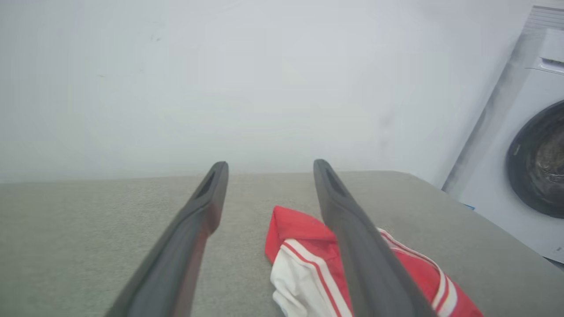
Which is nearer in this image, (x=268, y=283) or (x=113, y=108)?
(x=268, y=283)

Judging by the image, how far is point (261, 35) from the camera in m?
0.532

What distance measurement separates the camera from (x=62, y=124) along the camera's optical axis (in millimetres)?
467

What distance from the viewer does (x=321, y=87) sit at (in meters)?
0.642

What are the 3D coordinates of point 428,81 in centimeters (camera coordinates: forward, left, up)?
(77.3, -54.2, 25.5)

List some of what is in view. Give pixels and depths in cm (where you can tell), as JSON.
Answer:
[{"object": "garment", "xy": [304, 259], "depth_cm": 22.3}, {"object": "white washing machine", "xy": [524, 163]}]

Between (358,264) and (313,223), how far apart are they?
214mm

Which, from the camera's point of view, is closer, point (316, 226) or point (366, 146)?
point (316, 226)

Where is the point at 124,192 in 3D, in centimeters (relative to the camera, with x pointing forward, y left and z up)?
(36.0, 26.6, -7.0)

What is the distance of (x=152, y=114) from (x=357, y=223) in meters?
0.574

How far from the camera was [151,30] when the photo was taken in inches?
17.90

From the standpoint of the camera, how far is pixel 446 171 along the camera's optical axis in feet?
3.435

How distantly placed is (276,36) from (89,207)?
52.1 centimetres

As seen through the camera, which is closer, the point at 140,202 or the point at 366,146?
the point at 140,202

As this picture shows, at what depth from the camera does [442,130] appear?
0.912 metres

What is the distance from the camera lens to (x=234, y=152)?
2.075 ft

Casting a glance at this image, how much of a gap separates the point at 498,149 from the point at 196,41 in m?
1.347

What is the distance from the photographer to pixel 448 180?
109.4 centimetres
